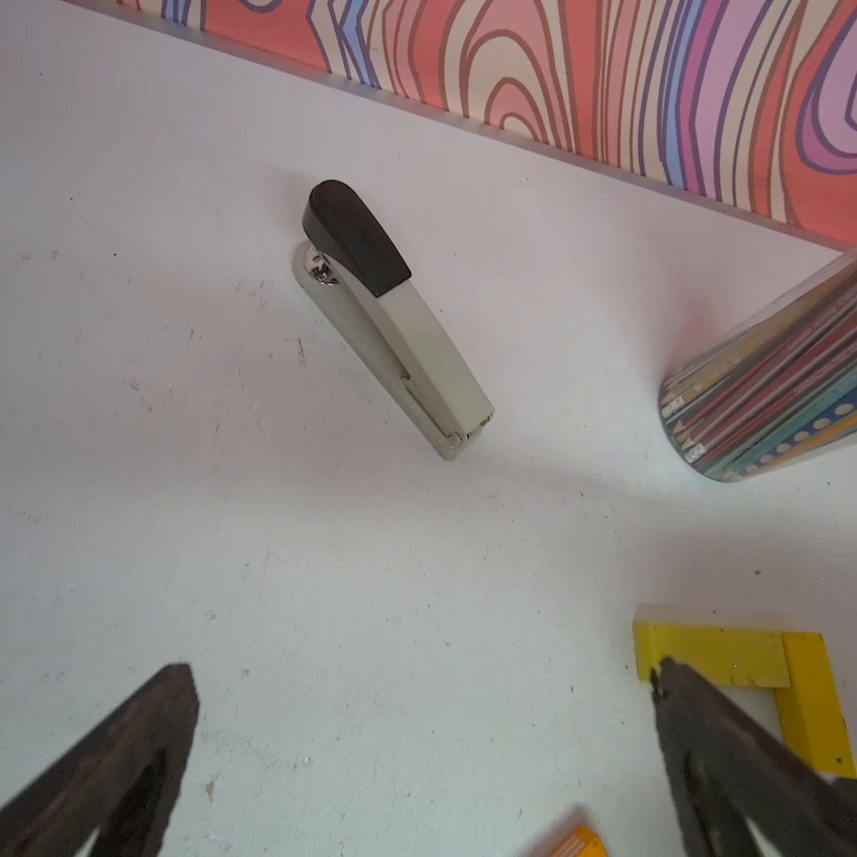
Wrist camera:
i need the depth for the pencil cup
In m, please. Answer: 0.220
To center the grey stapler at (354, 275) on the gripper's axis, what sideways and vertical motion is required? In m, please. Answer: 0.034 to the left / 0.040 up
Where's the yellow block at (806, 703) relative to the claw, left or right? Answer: right
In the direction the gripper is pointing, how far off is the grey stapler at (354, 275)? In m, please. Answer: 0.185
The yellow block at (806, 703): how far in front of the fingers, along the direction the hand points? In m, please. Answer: 0.107
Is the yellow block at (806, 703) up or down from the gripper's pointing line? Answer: down
